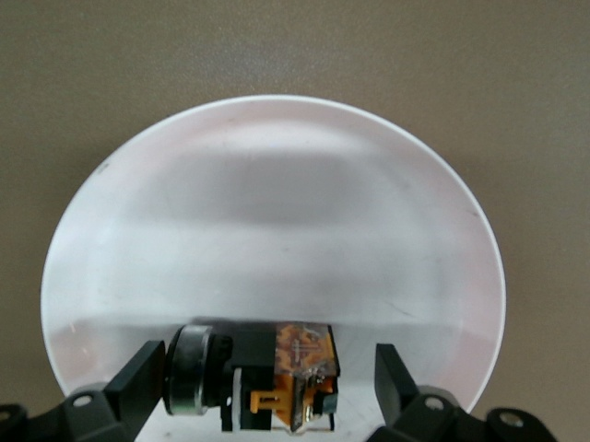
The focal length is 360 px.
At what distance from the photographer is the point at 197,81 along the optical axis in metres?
0.136

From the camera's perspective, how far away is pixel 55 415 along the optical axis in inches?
3.98

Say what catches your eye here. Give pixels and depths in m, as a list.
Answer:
- orange switch [277, 378]: 0.132 m

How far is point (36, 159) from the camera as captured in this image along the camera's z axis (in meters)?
0.140

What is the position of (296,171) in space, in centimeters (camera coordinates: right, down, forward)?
(0.0, -2.0, 14.3)

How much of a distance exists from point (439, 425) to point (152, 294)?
0.119 metres

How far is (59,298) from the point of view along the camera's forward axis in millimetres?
138

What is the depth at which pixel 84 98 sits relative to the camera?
13.6 centimetres

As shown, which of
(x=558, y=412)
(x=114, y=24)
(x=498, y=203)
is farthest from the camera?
(x=558, y=412)

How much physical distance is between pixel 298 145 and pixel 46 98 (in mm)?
98

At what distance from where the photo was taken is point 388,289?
0.160 metres

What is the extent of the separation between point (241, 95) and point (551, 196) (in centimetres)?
13.9

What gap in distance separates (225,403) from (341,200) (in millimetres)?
90

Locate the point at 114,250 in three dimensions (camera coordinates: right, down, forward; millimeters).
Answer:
(-75, 12, 146)

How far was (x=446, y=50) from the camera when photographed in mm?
137

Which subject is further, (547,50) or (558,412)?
(558,412)

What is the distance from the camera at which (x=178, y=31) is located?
0.131m

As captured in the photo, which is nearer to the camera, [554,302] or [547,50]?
[547,50]
